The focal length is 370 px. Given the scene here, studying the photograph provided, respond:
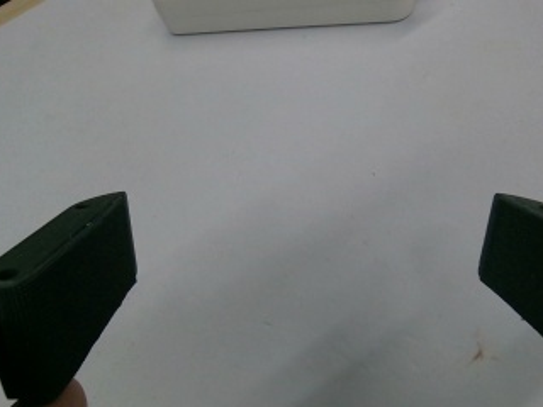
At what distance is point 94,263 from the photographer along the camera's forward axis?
7.7 centimetres

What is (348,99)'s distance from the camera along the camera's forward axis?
0.643 ft

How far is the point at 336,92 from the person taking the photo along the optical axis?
200mm

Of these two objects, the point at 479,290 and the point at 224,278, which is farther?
the point at 224,278

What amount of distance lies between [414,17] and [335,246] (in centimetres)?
15.0

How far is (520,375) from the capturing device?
0.12 meters

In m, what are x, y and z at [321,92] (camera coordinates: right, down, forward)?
(0.028, -0.061, 0.203)

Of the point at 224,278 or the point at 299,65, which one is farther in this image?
the point at 299,65

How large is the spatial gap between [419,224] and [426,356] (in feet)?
0.17

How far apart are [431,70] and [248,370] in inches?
6.76

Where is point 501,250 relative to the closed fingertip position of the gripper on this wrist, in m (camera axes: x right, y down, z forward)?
(0.043, 0.009, -0.024)

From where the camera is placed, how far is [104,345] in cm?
16.3

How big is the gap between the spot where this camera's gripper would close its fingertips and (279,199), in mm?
66

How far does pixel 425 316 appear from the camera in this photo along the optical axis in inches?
5.36

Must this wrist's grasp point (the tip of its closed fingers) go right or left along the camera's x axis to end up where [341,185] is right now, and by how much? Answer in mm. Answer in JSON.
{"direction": "right", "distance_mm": 20}

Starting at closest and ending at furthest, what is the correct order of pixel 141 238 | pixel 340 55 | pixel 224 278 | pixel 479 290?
pixel 479 290, pixel 224 278, pixel 141 238, pixel 340 55

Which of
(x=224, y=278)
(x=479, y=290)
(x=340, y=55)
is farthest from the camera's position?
(x=340, y=55)

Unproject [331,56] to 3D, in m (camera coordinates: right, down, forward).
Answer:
(0.035, -0.086, 0.214)

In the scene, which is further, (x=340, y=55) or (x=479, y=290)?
(x=340, y=55)

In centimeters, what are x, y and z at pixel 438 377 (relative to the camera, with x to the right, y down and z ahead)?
(5.8, 6.1, 12.6)

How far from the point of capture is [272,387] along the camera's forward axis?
0.14 meters

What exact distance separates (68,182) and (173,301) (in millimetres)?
107

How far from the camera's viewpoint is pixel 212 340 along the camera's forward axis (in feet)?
0.50

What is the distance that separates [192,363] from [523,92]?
0.637 feet

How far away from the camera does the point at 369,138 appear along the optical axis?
181mm

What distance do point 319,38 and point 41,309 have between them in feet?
0.69

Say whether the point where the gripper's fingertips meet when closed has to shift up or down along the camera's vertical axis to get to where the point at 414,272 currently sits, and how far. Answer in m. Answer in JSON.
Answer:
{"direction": "down", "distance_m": 0.025}
